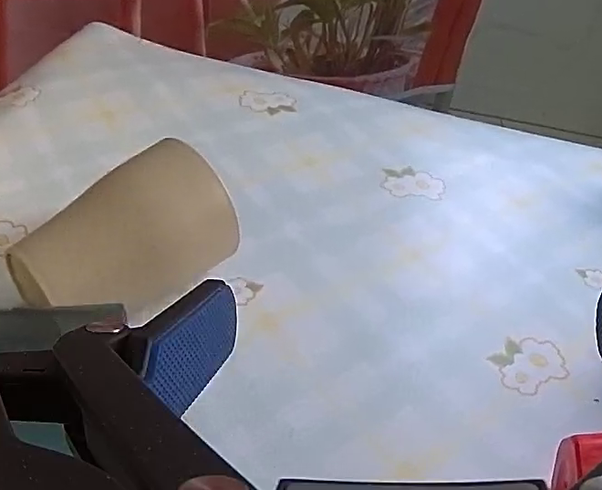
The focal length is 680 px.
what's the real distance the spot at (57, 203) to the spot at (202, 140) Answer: 122 millimeters
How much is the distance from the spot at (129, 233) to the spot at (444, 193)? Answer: 245 millimeters
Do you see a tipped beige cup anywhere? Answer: yep
